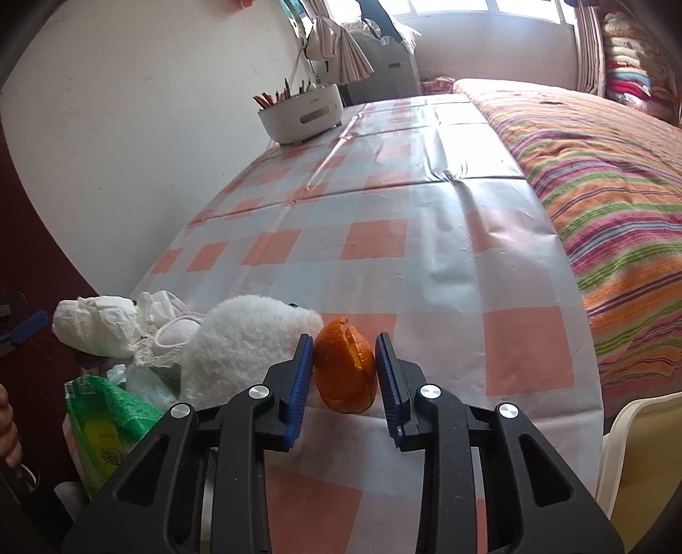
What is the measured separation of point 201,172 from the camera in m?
0.662

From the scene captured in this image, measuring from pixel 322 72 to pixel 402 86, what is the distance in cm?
62.2

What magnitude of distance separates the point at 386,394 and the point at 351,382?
1.00 inches

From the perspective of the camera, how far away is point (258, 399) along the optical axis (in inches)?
2.89

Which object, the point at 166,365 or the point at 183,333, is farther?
the point at 183,333

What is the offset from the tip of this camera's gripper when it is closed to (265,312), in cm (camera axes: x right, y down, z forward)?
(-4.4, -1.8, 1.2)

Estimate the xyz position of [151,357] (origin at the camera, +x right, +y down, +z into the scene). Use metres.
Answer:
(-0.130, 0.053, 0.138)

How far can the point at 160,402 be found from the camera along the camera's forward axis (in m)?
0.121

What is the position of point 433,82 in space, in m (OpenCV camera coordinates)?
(0.752, -1.634, 1.623)

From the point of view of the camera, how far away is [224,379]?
0.113 meters

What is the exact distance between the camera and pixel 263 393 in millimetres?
76

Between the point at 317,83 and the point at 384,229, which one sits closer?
the point at 384,229

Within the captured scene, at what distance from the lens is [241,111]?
778mm

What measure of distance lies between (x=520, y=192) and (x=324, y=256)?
0.714ft

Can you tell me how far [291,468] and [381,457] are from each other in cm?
5.1

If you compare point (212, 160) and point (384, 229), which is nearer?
point (384, 229)

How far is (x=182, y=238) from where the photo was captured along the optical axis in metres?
0.401

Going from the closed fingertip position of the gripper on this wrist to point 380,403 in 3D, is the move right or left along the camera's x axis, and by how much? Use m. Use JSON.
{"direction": "right", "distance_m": 0.020}

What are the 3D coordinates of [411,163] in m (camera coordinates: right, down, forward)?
(0.094, -0.160, 0.327)

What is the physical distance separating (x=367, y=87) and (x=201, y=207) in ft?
5.433

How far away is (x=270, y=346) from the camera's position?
13.0cm

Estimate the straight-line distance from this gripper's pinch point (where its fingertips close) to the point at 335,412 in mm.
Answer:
40

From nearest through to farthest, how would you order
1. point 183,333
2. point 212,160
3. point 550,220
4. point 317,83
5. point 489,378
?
point 489,378 < point 183,333 < point 550,220 < point 212,160 < point 317,83

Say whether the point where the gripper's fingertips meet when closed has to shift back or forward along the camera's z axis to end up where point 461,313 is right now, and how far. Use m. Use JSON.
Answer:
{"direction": "forward", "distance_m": 0.025}

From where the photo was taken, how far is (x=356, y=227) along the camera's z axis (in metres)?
0.253

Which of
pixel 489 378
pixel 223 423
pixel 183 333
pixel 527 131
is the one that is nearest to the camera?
pixel 223 423

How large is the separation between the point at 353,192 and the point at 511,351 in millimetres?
251
